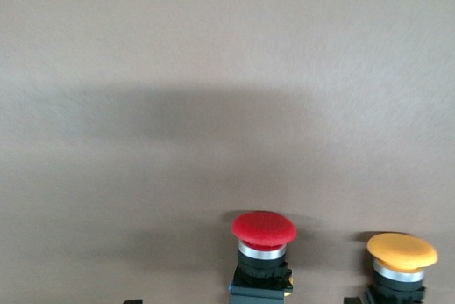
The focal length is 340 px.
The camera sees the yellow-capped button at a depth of 194 millimetres.
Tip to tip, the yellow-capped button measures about 38 millimetres.
